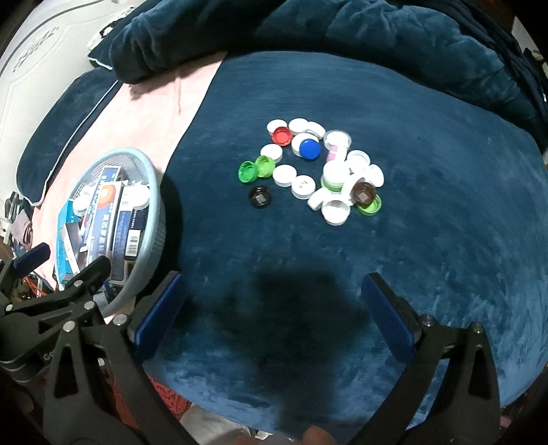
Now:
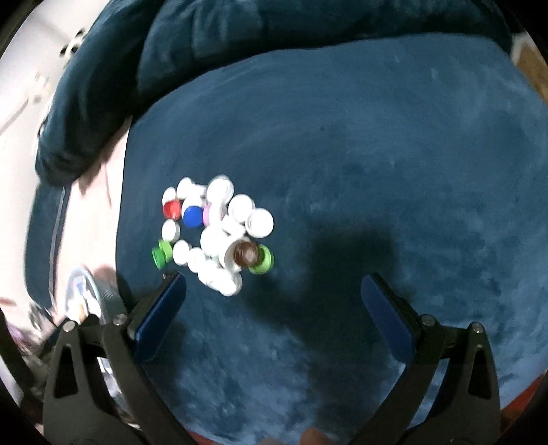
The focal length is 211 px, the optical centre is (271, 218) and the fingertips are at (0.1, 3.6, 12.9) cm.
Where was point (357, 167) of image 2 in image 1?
[438, 172]
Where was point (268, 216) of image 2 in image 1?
[380, 174]
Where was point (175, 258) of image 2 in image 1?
[275, 177]
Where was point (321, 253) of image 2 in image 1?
[412, 216]
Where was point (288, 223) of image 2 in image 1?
[392, 186]
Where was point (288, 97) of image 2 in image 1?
[397, 106]
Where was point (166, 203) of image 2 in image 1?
[276, 129]
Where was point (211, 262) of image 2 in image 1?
[325, 190]
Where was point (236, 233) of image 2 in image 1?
[359, 174]
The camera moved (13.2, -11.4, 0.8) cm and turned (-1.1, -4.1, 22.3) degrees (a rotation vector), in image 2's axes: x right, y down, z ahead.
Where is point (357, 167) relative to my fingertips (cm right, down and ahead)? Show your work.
In image 1: (438, 172)
Lens distortion: too large to triangulate
Estimated depth ≈ 21.2 cm
Right of the camera ≈ 9.4 cm
Down from the camera ≈ -5.6 cm
From the fingertips = (right, down, depth) − fingertips = (9.4, -5.6, 21.2) − (0.1, 3.6, 12.9) = (9.3, -9.2, 8.3) cm
Between the fingers? no
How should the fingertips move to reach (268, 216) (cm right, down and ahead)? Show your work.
In image 1: (380, 174)
Lens distortion: too large to triangulate
Estimated depth ≈ 22.8 cm
Right of the camera = (x − centre x) × depth ÷ focal length = (268 − 271) × 22.8 ÷ 211 = -0.3 cm
Down from the camera = (y − centre y) × depth ÷ focal length = (216 − 218) × 22.8 ÷ 211 = -0.2 cm
From the fingertips = (right, down, depth) − fingertips = (-0.3, -0.2, 22.8) − (0.1, 3.6, 12.9) = (-0.4, -3.8, 9.9) cm
Between the fingers? no
